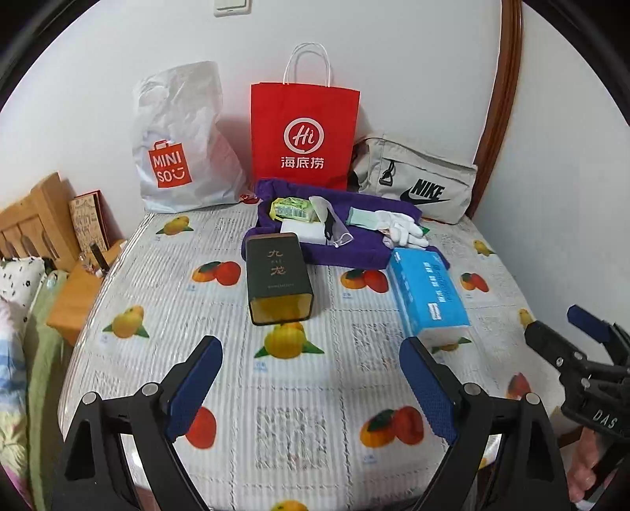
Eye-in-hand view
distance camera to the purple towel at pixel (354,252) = 395 millimetres
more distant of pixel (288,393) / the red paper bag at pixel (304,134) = The red paper bag at pixel (304,134)
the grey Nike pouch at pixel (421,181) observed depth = 511 millimetres
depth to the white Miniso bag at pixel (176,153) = 364 millimetres
